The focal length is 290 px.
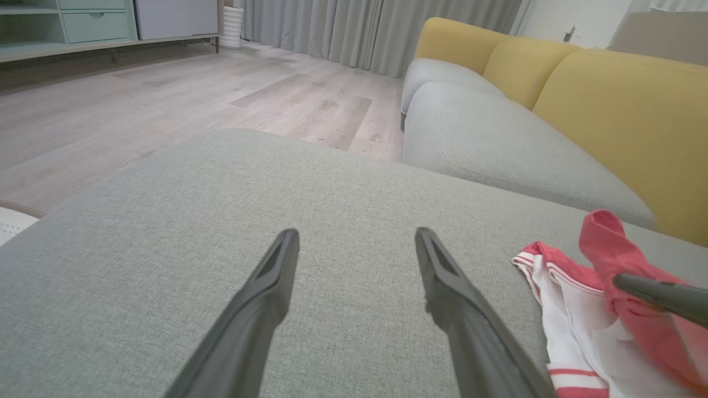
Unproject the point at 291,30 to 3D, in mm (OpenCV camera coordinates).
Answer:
(-736, -1985, 3520)

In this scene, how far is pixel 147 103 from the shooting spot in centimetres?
142.9

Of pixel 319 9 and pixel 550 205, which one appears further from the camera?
pixel 319 9

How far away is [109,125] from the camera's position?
1168mm

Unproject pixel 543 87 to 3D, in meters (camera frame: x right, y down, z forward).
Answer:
(0.994, -0.587, 1.538)

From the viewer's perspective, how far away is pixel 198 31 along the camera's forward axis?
2345 mm

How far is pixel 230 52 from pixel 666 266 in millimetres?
3311

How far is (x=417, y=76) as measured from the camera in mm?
1877

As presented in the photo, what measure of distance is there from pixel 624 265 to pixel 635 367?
0.073 meters

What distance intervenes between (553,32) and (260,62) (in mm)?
2403

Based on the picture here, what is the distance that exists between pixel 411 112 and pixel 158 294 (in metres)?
1.369

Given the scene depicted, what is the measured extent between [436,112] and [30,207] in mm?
1196

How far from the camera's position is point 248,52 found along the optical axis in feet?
9.979

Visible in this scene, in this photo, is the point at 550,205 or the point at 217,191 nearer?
the point at 217,191

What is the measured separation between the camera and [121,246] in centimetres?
24.1

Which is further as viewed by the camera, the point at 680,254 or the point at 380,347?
the point at 680,254

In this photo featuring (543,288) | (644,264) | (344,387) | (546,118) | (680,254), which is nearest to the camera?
(344,387)

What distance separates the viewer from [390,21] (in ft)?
10.839

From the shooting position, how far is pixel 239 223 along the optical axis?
284 mm

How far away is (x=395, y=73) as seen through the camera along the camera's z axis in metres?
3.546

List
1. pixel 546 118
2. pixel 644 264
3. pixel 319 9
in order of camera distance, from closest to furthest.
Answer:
pixel 644 264
pixel 546 118
pixel 319 9

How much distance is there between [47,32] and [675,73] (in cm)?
251.1

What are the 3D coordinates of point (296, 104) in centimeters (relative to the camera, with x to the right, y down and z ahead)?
(-36.0, -59.1, 186.4)
